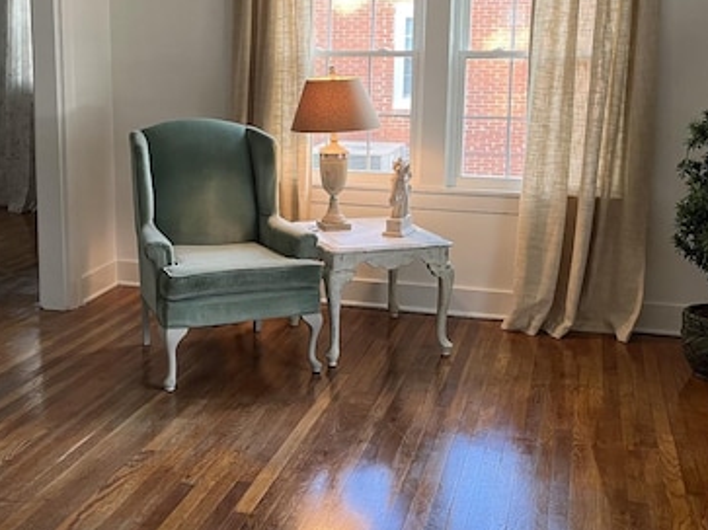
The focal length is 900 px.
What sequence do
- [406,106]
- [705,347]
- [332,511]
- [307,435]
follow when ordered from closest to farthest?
[332,511] → [307,435] → [705,347] → [406,106]

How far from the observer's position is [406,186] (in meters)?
4.40

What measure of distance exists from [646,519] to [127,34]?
3.71 m

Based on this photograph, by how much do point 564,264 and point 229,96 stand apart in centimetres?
201

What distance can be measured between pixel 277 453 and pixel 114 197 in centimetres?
257

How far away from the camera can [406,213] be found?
14.5 ft

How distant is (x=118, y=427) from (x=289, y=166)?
197 centimetres

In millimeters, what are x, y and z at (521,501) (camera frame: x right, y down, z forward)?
(520, 740, 2950)

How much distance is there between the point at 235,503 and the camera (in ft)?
9.34

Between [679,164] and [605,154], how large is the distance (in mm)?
335

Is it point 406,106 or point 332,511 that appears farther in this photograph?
point 406,106

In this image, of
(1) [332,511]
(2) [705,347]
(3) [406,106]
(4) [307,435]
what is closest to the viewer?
(1) [332,511]

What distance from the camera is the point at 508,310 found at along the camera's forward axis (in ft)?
16.0

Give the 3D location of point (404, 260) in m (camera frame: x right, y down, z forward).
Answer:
(0.23, -0.03, 4.21)

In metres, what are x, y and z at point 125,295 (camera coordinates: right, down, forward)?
(-1.33, 0.18, 5.15)

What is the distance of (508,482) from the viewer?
10.1 feet

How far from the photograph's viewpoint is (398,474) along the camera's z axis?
3.10 m

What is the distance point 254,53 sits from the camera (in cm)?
477

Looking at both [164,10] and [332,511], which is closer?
[332,511]

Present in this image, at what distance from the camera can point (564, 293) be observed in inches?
184

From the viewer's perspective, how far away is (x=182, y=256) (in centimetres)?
401

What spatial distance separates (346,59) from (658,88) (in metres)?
1.59

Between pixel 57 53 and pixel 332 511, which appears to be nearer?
pixel 332 511
